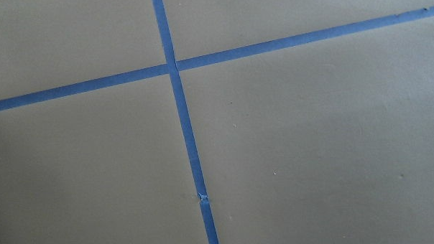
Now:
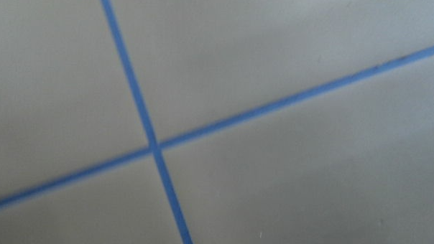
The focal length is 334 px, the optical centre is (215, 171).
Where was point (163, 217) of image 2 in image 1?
[173, 142]
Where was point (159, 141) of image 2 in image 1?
[177, 59]
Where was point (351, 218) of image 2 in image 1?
[369, 167]
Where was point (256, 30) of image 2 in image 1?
out of view
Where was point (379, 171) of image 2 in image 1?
[407, 122]
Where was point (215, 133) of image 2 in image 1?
[240, 57]
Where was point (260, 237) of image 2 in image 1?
[273, 175]
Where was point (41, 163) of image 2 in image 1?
[46, 66]
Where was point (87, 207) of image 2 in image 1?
[93, 119]
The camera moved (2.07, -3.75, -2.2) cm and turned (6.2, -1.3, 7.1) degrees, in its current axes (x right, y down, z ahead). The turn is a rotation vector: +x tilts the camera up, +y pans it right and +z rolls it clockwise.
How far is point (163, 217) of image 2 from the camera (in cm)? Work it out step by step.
In image 1: (173, 142)
Lens distortion: small
With the camera's turn undone = (173, 142) rotated by (-6.2, 1.3, -7.1) degrees = (180, 183)
Shift in y = 183 - 217 = -34 px
Pixels from centre = 183 - 171 = 12 px
Depth = (focal length * move down - pixels from centre * move ahead) / shift = (334 * (-3.75) - 12 * (-2.2)) / (-34) = (-1252.5 - (-26.4)) / (-34) = -1226.1 / (-34) = 36.1 cm
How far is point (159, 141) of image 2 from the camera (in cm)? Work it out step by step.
In image 1: (177, 59)
Lens distortion: small
With the camera's turn undone = (177, 59) rotated by (-6.2, 1.3, -7.1) degrees = (175, 103)
Shift in y = 103 - 141 = -38 px
Pixels from centre = 103 - 171 = -68 px
Depth = (focal length * move down - pixels from centre * move ahead) / shift = (334 * (-3.75) - (-68) * (-2.2)) / (-38) = (-1252.5 - 149.6) / (-38) = -1402.1 / (-38) = 36.9 cm
